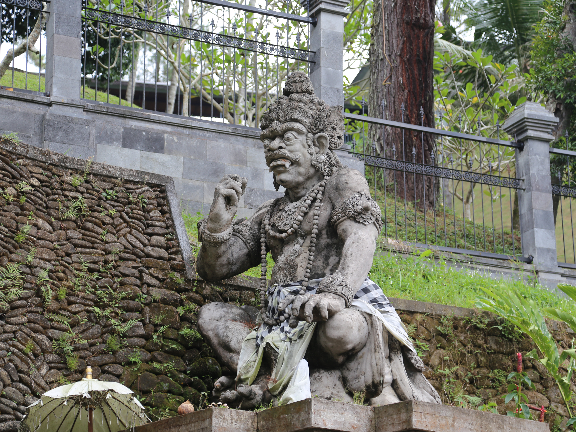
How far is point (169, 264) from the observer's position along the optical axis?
262 inches

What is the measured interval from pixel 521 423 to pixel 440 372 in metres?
2.58

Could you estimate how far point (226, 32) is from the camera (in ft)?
45.0

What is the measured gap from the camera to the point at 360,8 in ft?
62.0

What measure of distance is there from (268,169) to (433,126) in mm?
10249

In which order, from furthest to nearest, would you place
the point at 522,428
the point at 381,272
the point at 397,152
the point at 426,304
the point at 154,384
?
the point at 397,152 → the point at 381,272 → the point at 426,304 → the point at 154,384 → the point at 522,428

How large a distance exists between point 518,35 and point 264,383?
18101 mm

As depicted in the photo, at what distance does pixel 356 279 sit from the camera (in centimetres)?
470

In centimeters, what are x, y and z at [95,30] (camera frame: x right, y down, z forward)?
(-281, -271, 1163)

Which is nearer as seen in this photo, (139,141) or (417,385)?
(417,385)

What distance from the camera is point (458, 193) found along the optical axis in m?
29.2

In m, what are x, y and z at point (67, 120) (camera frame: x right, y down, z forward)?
(-2.39, -1.03, 8.61)

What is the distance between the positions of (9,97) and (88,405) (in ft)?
16.1

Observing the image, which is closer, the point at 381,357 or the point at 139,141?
the point at 381,357

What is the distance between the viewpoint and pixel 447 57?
16.7 meters

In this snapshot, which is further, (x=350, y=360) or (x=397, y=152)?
(x=397, y=152)

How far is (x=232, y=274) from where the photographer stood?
5.50 meters

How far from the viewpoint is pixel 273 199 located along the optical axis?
227 inches

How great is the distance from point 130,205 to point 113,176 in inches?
13.3

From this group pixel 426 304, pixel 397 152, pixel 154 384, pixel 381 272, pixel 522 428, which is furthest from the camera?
pixel 397 152

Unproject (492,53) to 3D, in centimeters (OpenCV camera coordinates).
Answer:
(567, -450, 2188)

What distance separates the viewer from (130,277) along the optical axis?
6.43m

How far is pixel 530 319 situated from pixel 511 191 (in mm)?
8826
